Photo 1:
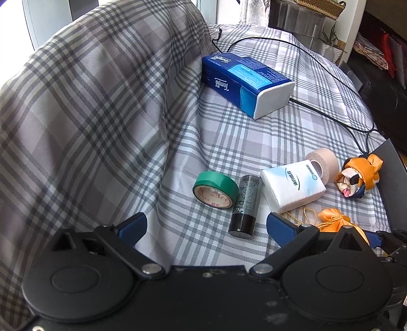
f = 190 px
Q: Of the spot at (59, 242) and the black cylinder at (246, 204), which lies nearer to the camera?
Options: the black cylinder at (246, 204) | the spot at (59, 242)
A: the spot at (59, 242)
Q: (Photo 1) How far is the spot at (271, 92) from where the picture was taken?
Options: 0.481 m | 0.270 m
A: 0.270 m
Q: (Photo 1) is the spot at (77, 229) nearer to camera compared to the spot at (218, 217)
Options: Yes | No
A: Yes
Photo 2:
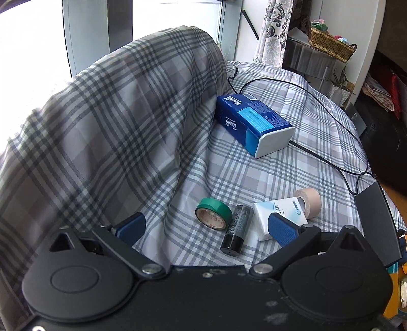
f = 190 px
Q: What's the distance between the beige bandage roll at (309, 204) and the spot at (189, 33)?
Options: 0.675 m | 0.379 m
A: 0.379 m
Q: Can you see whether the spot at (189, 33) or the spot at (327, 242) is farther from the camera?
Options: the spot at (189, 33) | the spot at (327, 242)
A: the spot at (189, 33)
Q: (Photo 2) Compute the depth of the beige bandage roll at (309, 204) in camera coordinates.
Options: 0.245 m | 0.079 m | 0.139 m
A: 0.245 m
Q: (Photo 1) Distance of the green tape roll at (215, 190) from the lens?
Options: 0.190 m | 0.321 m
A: 0.190 m
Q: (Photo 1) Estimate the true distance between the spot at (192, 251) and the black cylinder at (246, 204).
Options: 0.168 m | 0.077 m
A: 0.077 m
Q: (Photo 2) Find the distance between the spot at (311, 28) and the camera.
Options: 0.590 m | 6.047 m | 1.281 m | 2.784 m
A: 0.590 m
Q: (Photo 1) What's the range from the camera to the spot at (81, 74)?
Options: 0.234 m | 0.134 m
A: 0.134 m
